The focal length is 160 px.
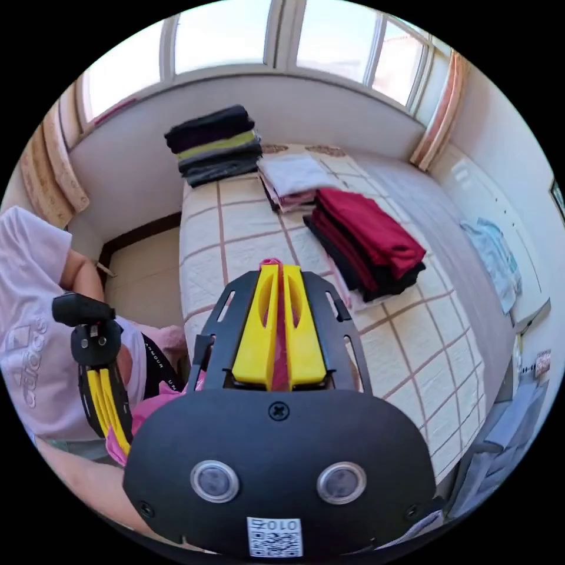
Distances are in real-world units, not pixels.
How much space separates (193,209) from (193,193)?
10.8 cm

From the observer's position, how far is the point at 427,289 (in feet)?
1.370

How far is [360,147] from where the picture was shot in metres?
0.930

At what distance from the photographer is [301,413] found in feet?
0.144

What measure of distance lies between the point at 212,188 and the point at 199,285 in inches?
16.19

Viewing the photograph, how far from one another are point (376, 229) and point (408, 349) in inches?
12.04

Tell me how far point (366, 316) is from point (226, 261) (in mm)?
362

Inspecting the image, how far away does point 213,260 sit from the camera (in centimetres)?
38.7

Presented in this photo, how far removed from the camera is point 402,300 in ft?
1.272

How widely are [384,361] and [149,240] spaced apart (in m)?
1.653

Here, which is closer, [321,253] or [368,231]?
[368,231]

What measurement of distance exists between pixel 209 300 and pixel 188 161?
20.83 inches

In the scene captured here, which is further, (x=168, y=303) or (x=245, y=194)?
(x=168, y=303)

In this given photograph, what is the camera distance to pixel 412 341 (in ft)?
1.114

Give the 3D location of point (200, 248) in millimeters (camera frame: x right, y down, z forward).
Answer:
(-222, -105, 407)

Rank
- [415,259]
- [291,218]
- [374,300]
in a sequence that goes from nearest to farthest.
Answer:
1. [415,259]
2. [374,300]
3. [291,218]

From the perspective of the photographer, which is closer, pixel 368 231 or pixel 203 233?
pixel 368 231

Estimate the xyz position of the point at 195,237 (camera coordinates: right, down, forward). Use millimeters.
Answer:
(-255, -145, 429)

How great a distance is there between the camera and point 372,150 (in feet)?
3.135

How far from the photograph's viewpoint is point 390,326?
1.153 ft

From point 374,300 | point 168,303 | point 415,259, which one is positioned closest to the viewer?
point 415,259

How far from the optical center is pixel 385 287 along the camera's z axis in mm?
312

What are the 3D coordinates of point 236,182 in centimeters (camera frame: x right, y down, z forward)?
(-17.8, -40.2, 54.6)
